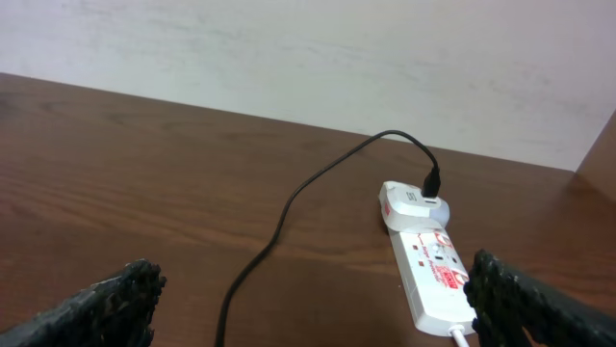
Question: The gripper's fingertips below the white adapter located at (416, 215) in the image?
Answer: yes

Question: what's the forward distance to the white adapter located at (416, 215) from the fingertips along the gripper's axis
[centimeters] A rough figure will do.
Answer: 22

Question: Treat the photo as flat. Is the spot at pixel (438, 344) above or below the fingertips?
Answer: below

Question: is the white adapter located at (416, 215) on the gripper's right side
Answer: yes

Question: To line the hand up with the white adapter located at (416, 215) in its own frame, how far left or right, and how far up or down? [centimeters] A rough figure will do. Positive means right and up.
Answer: [12, -11]

